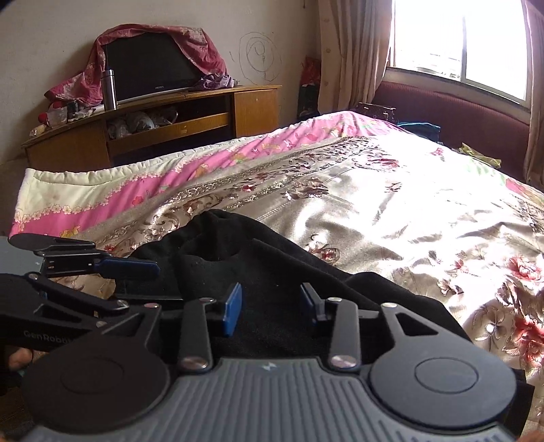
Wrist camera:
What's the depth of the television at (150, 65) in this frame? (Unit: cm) 107.1 cm
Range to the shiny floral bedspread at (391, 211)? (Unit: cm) 41.1 cm
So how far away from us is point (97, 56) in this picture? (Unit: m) 0.838 m
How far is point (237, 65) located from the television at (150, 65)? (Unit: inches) 29.8 in
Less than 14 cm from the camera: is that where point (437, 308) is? no
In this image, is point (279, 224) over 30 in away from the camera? no
